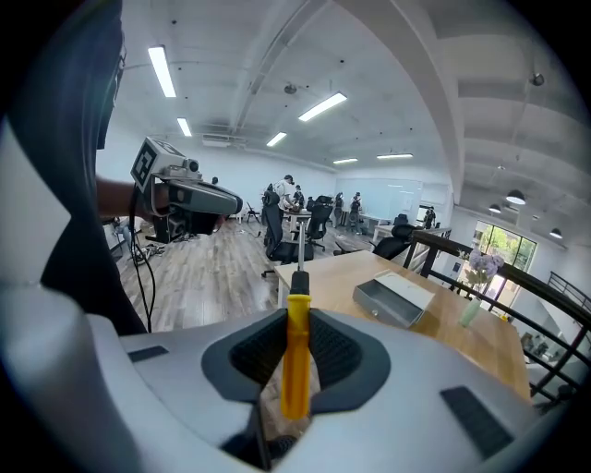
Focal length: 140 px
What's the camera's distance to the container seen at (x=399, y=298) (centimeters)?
45.2 centimeters or so.
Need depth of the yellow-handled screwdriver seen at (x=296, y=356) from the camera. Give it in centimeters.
I'd say 8.9 centimeters.
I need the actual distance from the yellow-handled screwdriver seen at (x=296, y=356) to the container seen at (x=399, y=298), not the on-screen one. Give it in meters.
It's about 0.566 meters.
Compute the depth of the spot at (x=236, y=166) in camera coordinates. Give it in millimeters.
Approximately 4469 millimeters.
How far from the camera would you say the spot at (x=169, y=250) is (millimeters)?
The depth is 2167 millimeters.
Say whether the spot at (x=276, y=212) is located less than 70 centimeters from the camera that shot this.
nope
